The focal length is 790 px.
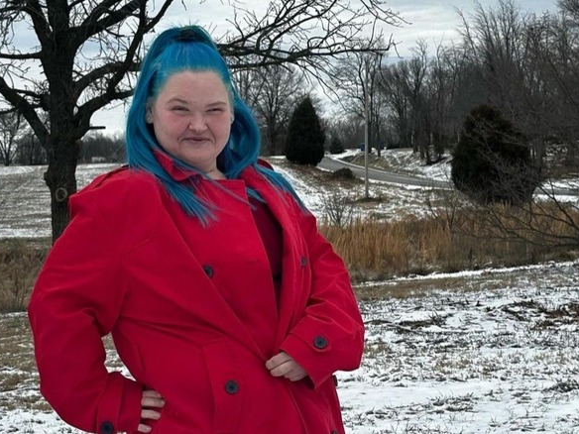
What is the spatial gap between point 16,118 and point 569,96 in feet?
27.3

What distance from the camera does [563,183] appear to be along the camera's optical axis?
13800mm

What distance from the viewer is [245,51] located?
885 centimetres

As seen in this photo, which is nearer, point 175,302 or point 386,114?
point 175,302

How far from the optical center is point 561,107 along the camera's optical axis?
42.1 ft

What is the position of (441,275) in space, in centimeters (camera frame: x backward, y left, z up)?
(-1423, -271, -105)

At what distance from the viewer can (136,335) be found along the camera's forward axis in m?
1.88

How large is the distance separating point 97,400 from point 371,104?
60.5 meters

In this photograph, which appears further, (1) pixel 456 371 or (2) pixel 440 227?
(2) pixel 440 227

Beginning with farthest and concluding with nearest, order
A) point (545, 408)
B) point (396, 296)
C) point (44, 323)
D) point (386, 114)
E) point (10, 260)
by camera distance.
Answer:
1. point (386, 114)
2. point (10, 260)
3. point (396, 296)
4. point (545, 408)
5. point (44, 323)

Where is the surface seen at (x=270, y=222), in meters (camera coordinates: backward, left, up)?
(-2.11, 0.05, -0.01)

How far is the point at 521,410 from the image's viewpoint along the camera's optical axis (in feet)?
16.5

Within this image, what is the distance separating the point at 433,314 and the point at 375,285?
3599 millimetres

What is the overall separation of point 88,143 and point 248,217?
69.2 feet

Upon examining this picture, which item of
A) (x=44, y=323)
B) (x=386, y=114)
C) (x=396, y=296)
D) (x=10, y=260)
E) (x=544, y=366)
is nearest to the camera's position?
(x=44, y=323)

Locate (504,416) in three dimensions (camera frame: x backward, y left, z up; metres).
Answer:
(-4.90, -1.31, -1.22)

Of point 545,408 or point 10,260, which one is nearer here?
point 545,408

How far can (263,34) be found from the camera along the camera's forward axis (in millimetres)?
8948

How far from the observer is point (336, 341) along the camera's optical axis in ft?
6.39

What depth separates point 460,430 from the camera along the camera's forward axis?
181 inches

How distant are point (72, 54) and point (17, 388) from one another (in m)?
4.06

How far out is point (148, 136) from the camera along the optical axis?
6.70 ft

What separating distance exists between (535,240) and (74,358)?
1418 cm
